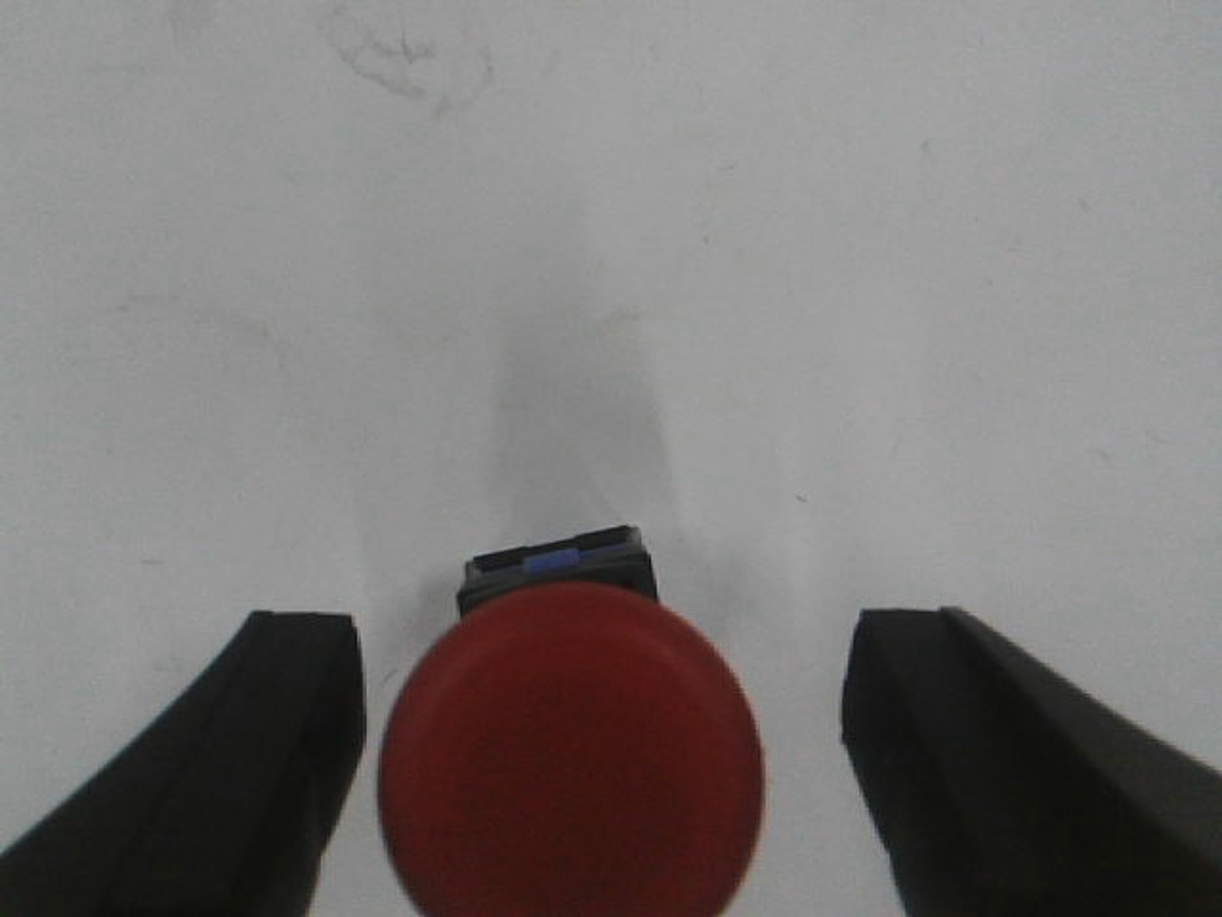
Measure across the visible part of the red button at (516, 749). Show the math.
True size ~ 3.9 cm
Endpoints: (382, 749), (758, 749)
Size in the image = 758 - 382 = 376 px
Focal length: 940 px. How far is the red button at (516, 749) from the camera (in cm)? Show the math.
Distance = focal length * true size / size in the image = 940 * 3.9 / 376 = 9.8 cm
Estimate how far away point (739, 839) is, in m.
0.097
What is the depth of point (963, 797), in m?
0.087
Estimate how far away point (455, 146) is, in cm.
17.1
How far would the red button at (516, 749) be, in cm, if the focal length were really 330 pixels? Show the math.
Distance = focal length * true size / size in the image = 330 * 3.9 / 376 = 3.4 cm
